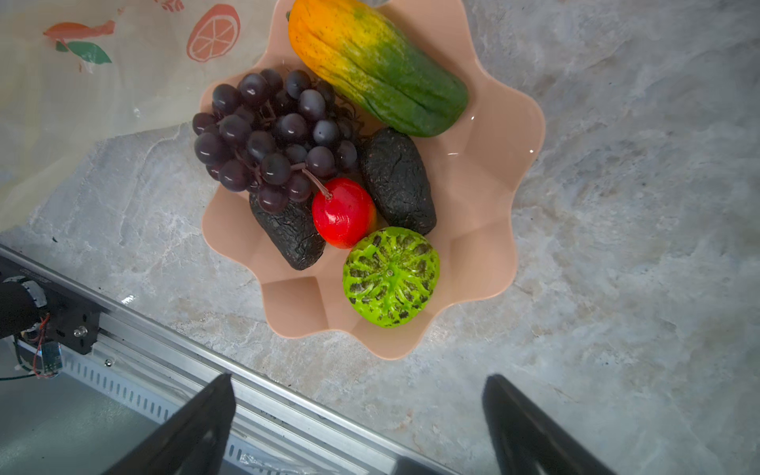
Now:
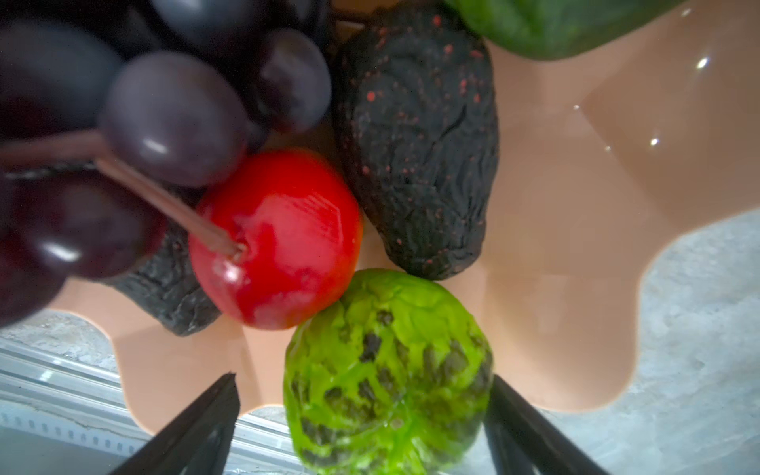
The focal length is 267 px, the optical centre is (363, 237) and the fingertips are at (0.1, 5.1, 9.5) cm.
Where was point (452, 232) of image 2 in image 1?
[411, 203]
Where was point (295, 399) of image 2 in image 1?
[346, 265]
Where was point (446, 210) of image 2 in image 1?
[405, 192]
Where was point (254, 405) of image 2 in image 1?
[323, 322]
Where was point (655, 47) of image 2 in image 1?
[476, 127]
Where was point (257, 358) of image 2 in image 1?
[325, 298]
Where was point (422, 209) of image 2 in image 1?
[394, 193]
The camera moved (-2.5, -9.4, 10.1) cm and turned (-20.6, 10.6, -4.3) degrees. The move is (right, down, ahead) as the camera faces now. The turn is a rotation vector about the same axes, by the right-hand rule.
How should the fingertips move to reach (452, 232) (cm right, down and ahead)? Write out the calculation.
In image 1: (411, 203)
Lens distortion: small
Corrected for the turn = (411, 203) rotated by (20.6, -10.6, 4.3) degrees = (370, 100)
Parallax in y = 100 - 232 = -132 px
Pixels from centre = 100 - 237 = -137 px
Depth = (focal length * move down - pixels from centre * move ahead) / parallax = (267 * (-9.4) - (-137) * 10.1) / (-132) = (-2509.8 - (-1383.7)) / (-132) = -1126.1 / (-132) = 8.5 cm
Right of the camera = (x - centre x) * depth / focal length = (452 - 363) * 8.5 / 267 = 2.8 cm
Down from the camera = (y - centre y) * depth / focal length = (232 - 237) * 8.5 / 267 = -0.2 cm
From the fingertips = (right, down, depth) - fingertips = (2.8, -0.2, 8.5) - (0.1, 5.1, 9.5) = (2.7, -5.3, -1.0) cm
Would the fingertips close on that exact spot? no
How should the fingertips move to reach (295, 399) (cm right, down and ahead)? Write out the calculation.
In image 1: (346, 265)
Lens distortion: small
Corrected for the turn = (346, 265) rotated by (20.6, -10.6, 4.3) degrees = (295, 163)
Parallax in y = 163 - 399 = -236 px
Pixels from centre = 163 - 237 = -74 px
Depth = (focal length * move down - pixels from centre * move ahead) / parallax = (267 * (-9.4) - (-74) * 10.1) / (-236) = (-2509.8 - (-747.4)) / (-236) = -1762.4 / (-236) = 7.5 cm
Right of the camera ~ -1.9 cm
Down from the camera ~ 4.2 cm
From the fingertips = (right, down, depth) - fingertips = (-1.9, 4.2, 7.5) - (0.1, 5.1, 9.5) = (-2.0, -0.9, -2.0) cm
Would the fingertips close on that exact spot? maybe
